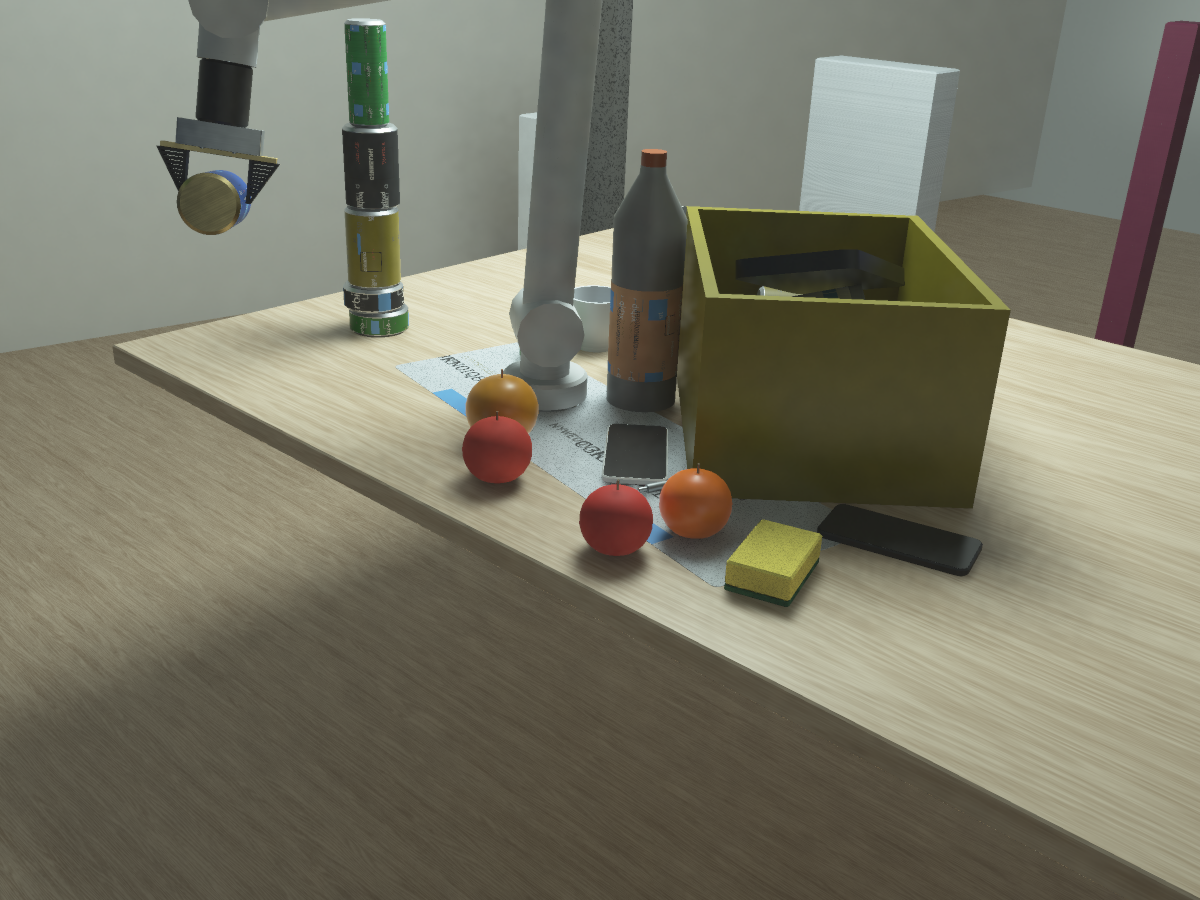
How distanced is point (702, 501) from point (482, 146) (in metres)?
3.036

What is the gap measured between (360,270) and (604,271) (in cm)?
52.7

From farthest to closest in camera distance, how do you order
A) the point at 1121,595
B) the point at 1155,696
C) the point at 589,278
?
the point at 589,278 > the point at 1121,595 > the point at 1155,696

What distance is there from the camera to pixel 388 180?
5.172 feet

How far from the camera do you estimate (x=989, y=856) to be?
1603mm

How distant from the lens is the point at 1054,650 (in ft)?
3.260

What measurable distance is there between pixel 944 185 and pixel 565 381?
14.859 ft

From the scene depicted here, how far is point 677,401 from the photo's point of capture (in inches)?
58.22

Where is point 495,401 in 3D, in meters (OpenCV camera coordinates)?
(-0.116, -0.054, 1.293)

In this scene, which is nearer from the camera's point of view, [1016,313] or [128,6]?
[128,6]

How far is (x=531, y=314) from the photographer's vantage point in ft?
4.525

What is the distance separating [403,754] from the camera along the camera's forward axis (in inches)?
68.95

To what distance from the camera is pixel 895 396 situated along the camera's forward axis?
118.1 centimetres

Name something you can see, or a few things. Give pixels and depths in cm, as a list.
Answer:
- tray (820, 271): 122.6 cm

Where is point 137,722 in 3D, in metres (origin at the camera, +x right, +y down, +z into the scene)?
(-0.716, 0.422, 1.797)

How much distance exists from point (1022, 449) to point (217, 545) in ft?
5.160

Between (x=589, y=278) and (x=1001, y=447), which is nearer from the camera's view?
(x=1001, y=447)

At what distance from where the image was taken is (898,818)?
1.665 metres
